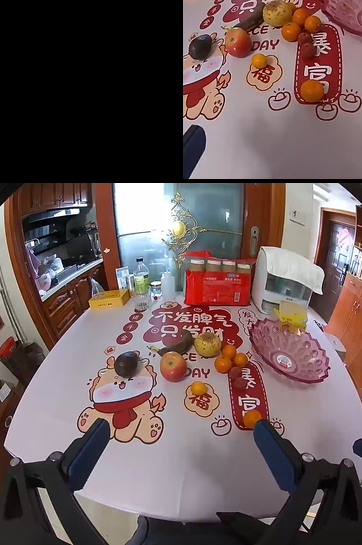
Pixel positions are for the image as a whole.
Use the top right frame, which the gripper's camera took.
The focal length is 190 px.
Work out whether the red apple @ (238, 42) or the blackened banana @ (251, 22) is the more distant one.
blackened banana
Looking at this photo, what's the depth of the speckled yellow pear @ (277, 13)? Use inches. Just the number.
17.4
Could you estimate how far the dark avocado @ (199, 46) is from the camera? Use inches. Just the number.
18.2
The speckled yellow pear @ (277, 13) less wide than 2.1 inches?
No.
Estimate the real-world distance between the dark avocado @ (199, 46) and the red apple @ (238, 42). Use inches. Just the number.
4.8
